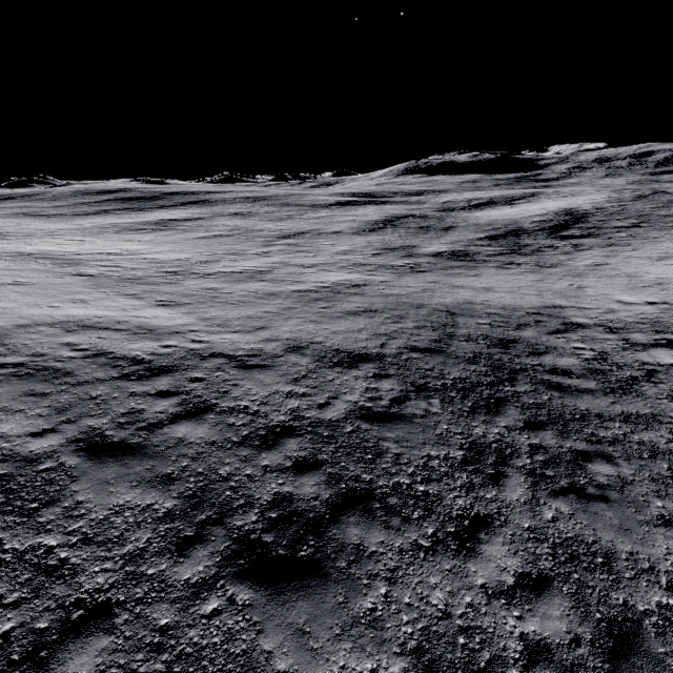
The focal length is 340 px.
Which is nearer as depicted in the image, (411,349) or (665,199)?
(411,349)

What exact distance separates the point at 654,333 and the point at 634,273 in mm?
10104

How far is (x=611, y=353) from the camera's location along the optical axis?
11758 millimetres

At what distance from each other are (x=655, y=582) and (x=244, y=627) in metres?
6.29

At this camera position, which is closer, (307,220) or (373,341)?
(373,341)

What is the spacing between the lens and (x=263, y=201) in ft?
211

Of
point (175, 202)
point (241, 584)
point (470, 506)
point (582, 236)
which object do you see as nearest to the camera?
point (241, 584)

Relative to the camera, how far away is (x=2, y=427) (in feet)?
22.2

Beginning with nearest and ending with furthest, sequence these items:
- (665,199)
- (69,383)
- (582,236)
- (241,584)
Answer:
(241,584) → (69,383) → (582,236) → (665,199)

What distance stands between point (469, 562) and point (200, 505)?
4570mm

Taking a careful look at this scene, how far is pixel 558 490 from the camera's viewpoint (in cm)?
671

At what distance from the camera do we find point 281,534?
5543 mm

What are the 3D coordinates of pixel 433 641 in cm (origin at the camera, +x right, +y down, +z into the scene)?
(129, 405, 446)

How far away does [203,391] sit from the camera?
8.67 meters

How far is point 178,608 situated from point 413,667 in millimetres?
3136

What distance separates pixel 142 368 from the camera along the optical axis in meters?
9.28

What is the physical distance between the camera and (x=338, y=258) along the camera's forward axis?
942 inches

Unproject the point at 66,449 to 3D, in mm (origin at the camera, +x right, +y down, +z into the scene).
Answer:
(-5245, 2198, 6543)

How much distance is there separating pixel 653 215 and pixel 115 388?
47436 millimetres

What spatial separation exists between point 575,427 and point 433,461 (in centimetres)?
408

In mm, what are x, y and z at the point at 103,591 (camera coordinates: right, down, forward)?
(-3142, 3440, 4539)

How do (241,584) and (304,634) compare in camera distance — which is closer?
(304,634)

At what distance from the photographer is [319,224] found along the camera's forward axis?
3925cm
